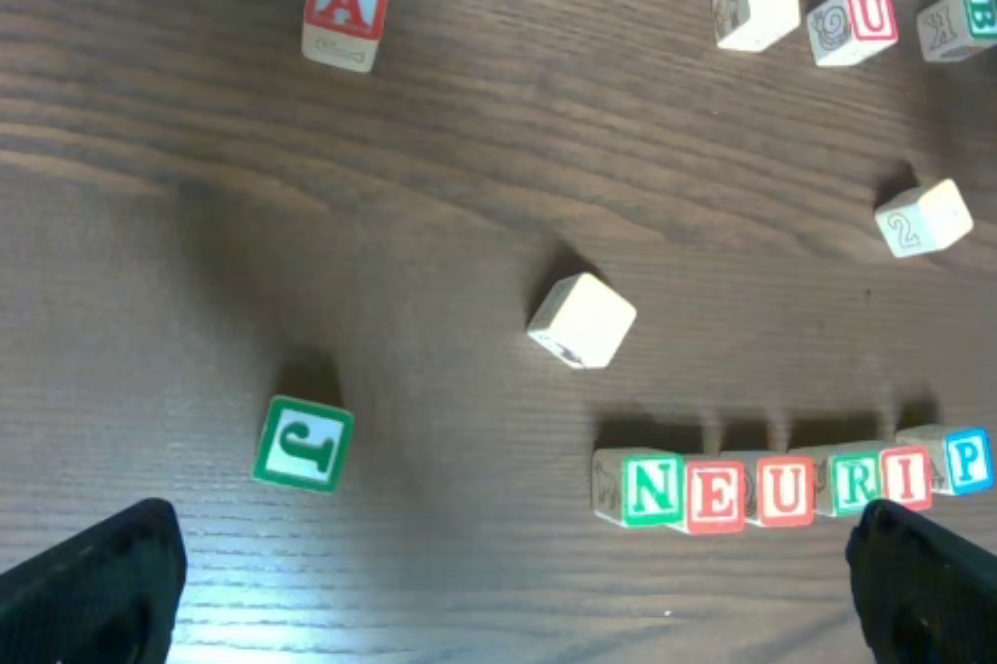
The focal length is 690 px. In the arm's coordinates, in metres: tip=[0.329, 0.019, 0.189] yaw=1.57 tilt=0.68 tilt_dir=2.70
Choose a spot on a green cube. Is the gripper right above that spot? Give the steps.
Green cube: pixel (306, 433)
Going straight down, the gripper lands at: (350, 446)
Error right in the image ≈ -0.019 m
Error up in the image ≈ 0.007 m
Image right, in the arm's axes = (cos(yaw), sin(yaw)) = (cos(1.57), sin(1.57)) = (0.001, 1.000)
Image up, in the arm's axes = (-sin(yaw), cos(yaw)) = (-1.000, 0.001)
Move = error right × image right + error up × image up = -0.019 × (0.001, 1.000) + 0.007 × (-1.000, 0.001) = (-0.007, -0.019) m
Target = tip + move = (0.329, 0.019) + (-0.007, -0.019) = (0.322, 0.000) m
Distance to move = √((-0.007)² + (-0.019)²) = 0.02025 m
Lined up (within 0.02 m)? 0.02025 ≥ 0.02, so no
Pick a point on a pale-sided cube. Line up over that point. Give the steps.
Pale-sided cube: pixel (755, 3)
Going straight down, the gripper lands at: (350, 446)
Error right in the image ≈ 0.181 m
Error up in the image ≈ 0.213 m
Image right, in the arm's axes = (cos(yaw), sin(yaw)) = (cos(1.57), sin(1.57)) = (0.001, 1.000)
Image up, in the arm's axes = (-sin(yaw), cos(yaw)) = (-1.000, 0.001)
Move = error right × image right + error up × image up = 0.181 × (0.001, 1.000) + 0.213 × (-1.000, 0.001) = (-0.213, 0.181) m
Target = tip + move = (0.329, 0.019) + (-0.213, 0.181) = (0.116, 0.200) m
Distance to move = √((-0.213)² + 0.181²) = 0.280 m
Lined up already (within 0.02 m)? 0.280 ≥ 0.02, so no
